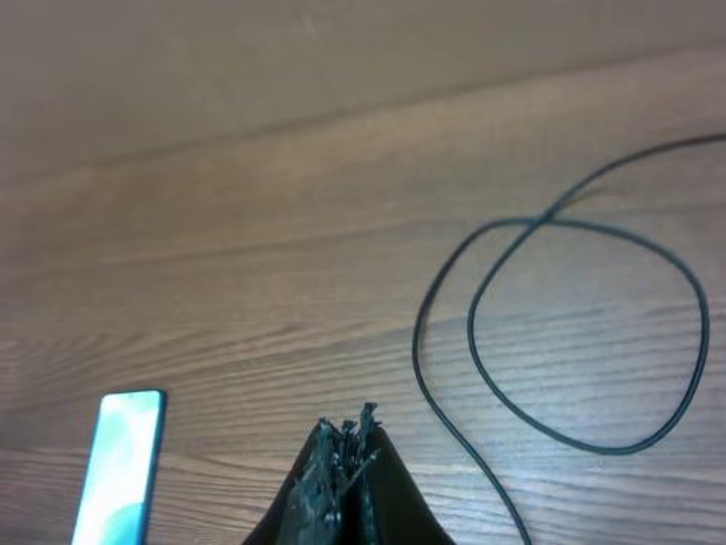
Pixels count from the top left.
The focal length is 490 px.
the spot at (x=465, y=46) distance to camera: 48 centimeters
larger camera distance the spot at (x=604, y=370) or the spot at (x=685, y=62): The spot at (x=685, y=62)
the spot at (x=534, y=332) or the spot at (x=129, y=403) in front: The spot at (x=534, y=332)
the spot at (x=440, y=29) range from camera: 46 centimeters
point-to-point distance the spot at (x=465, y=46)–the spot at (x=129, y=403): 48 centimeters
depth of the spot at (x=301, y=358): 45 centimeters
